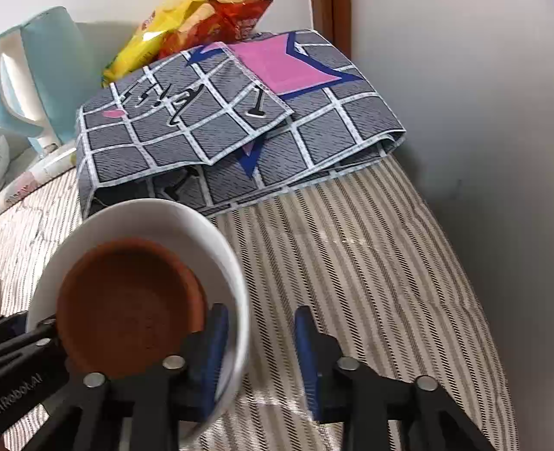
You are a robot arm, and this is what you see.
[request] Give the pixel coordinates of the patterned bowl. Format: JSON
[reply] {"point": null}
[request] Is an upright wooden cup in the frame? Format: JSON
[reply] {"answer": false}
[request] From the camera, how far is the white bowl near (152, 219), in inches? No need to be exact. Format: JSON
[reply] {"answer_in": 5}
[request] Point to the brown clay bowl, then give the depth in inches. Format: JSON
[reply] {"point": [127, 305], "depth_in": 4}
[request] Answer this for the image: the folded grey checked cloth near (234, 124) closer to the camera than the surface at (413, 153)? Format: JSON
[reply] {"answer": true}
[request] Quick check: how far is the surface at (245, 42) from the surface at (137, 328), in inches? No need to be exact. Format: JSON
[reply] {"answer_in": 10}
